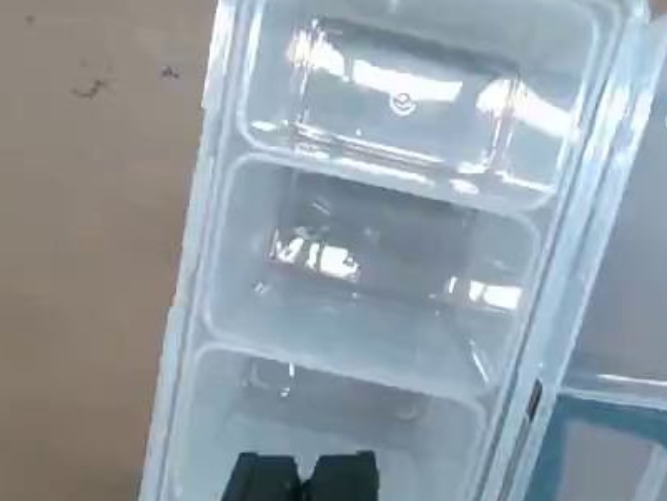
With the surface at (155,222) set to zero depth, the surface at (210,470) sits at -5.3 cm.
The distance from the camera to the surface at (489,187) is 25.5 cm.
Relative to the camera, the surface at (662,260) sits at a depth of 26.6 cm.
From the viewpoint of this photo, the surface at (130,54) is 26.9 cm away.
